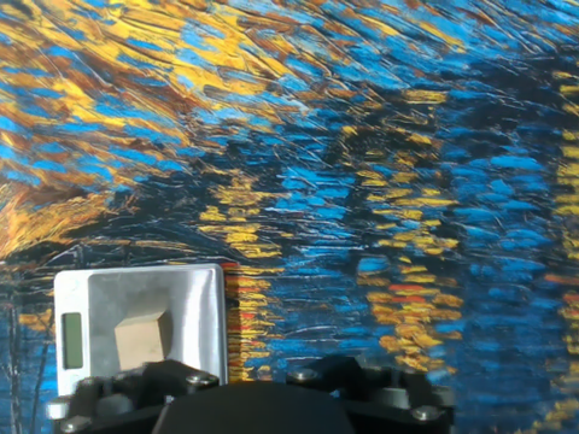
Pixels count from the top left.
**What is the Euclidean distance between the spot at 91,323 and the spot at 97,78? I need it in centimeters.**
18.3 centimeters or so.

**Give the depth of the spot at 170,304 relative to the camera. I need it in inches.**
I'd say 15.7 inches.

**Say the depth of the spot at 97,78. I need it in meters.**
0.404 meters.

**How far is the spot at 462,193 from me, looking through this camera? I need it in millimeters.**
It's about 424 millimeters away.

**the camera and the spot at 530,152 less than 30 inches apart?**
Yes

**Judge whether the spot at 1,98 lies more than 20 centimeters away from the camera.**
Yes

